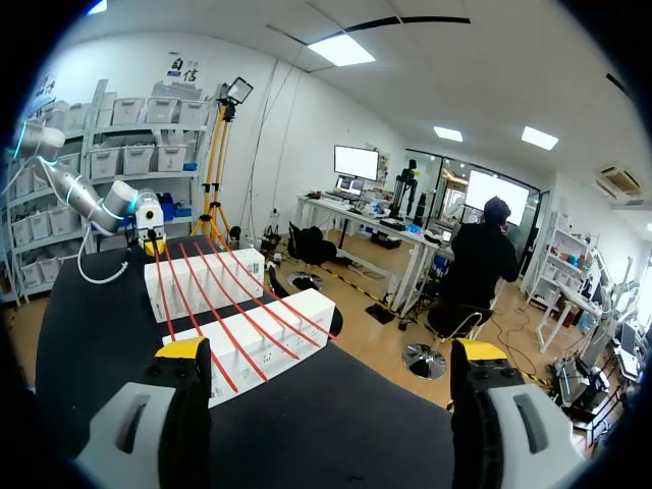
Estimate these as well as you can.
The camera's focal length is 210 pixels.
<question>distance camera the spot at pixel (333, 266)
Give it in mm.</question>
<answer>2676 millimeters</answer>
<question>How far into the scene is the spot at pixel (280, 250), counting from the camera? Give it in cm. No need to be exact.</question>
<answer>277 centimeters</answer>
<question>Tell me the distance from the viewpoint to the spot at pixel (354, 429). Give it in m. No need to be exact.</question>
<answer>0.23 meters</answer>
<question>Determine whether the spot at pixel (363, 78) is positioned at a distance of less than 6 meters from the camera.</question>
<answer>yes</answer>
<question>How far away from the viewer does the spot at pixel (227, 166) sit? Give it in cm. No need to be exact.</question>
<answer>221 centimeters</answer>
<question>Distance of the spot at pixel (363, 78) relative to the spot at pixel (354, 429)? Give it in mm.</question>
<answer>3542 millimeters</answer>
